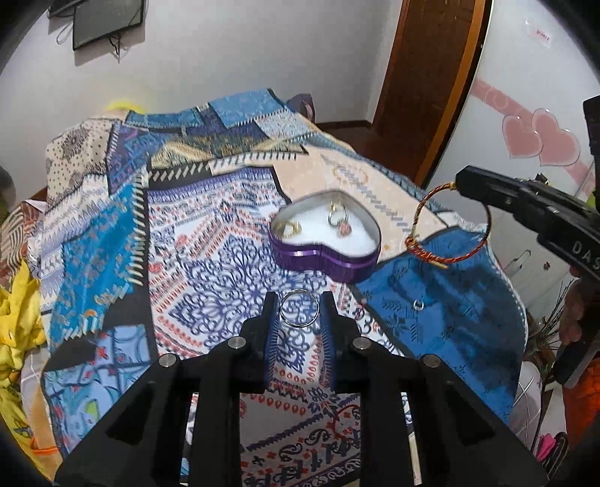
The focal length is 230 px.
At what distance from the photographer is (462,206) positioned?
1007 millimetres

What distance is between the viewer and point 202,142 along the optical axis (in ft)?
0.962

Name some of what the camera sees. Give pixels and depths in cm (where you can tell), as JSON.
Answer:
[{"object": "small silver ring", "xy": [418, 305]}, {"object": "open purple heart-shaped tin", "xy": [300, 259], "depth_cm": 19.5}, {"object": "wooden door", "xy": [431, 82], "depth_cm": 123.9}, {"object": "pink-stoned ring", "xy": [343, 227]}, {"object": "gold ring", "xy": [291, 227]}, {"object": "thin silver ring", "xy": [300, 325]}]

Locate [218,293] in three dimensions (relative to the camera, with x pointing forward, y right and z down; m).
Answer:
(0.179, -0.068, 0.043)

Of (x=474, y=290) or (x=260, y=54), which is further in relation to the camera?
(x=260, y=54)

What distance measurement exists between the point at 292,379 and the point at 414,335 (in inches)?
4.17

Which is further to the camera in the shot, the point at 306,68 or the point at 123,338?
the point at 306,68

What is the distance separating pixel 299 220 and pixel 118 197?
8.52 inches

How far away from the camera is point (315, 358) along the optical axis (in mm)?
152

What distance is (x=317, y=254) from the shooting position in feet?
0.627

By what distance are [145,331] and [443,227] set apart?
0.327 m

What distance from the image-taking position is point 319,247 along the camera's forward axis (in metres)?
0.187

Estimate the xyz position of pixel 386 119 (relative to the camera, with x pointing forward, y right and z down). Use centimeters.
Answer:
(180.5, 78.8, -112.4)

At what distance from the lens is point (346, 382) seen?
0.065m

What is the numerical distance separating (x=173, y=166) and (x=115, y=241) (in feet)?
0.413

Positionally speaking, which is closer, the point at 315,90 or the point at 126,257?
the point at 126,257

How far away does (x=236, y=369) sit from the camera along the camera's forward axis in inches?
2.69

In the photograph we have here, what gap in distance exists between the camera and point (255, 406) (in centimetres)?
10.6
